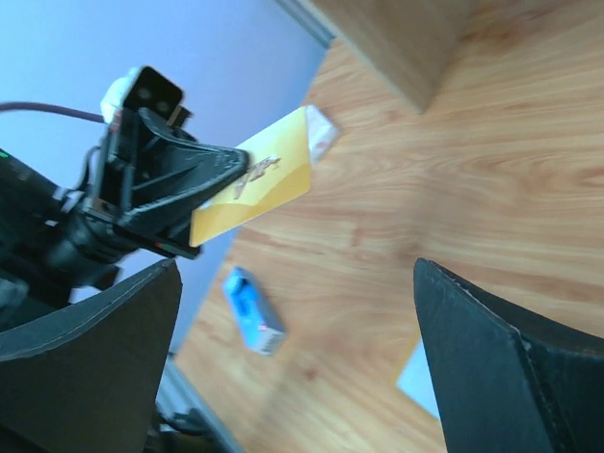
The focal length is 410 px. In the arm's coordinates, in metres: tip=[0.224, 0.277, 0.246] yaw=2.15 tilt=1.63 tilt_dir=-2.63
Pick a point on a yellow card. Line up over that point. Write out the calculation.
Yellow card: at (275, 181)
Going straight down, the gripper lands at: (568, 426)
Offset right in the image ≈ -0.014 m
Offset up in the image ≈ 0.070 m
Image right, in the arm's axes = (cos(yaw), sin(yaw)) = (cos(2.15), sin(2.15)) = (-0.547, 0.837)
Image up, in the arm's axes = (-sin(yaw), cos(yaw)) = (-0.837, -0.547)
Move = offset right × image right + offset up × image up = -0.014 × (-0.547, 0.837) + 0.070 × (-0.837, -0.547) = (-0.051, -0.050) m
Goal = tip + move = (0.224, 0.277) + (-0.051, -0.050) = (0.173, 0.227) m
Distance to move = √((-0.051)² + (-0.050)²) = 0.071 m
Lined up before the move (within 0.02 m)? 0.071 ≥ 0.02, so no
